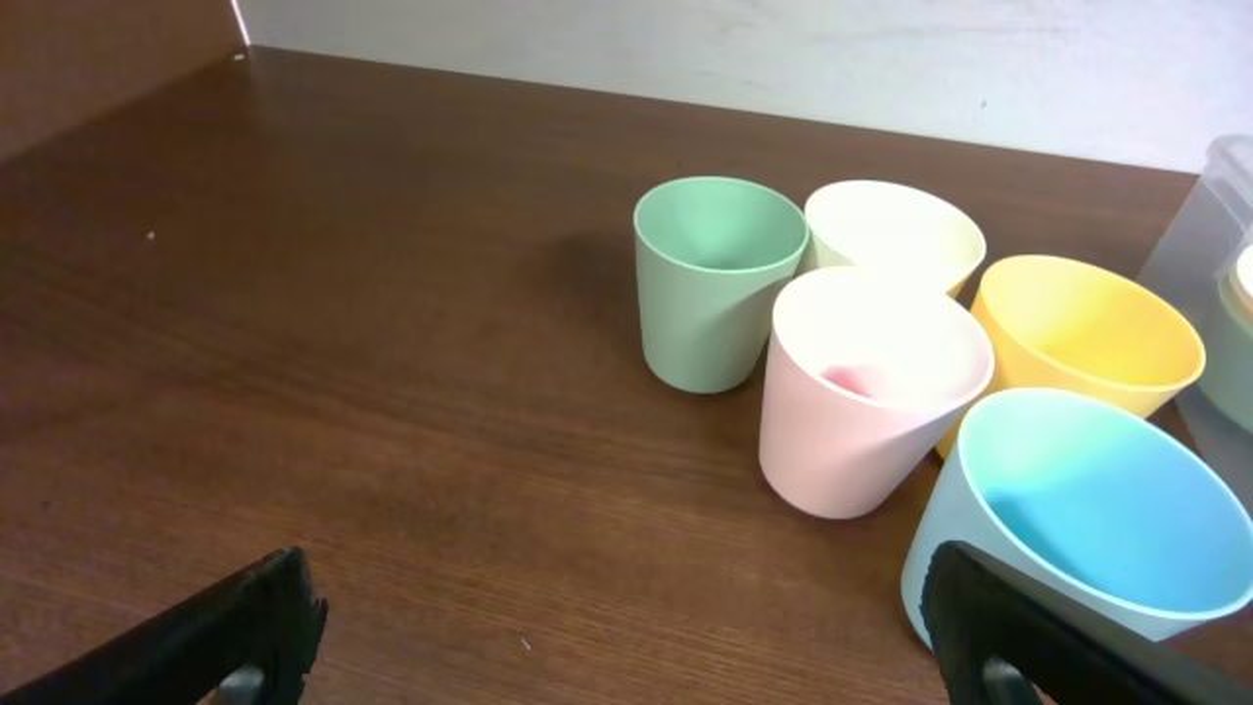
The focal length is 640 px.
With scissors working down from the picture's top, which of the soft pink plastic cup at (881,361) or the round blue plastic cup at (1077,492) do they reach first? the soft pink plastic cup
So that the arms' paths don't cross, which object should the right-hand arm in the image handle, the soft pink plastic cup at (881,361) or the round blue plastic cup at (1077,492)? the round blue plastic cup
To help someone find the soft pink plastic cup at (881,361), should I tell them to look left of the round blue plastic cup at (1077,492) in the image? yes
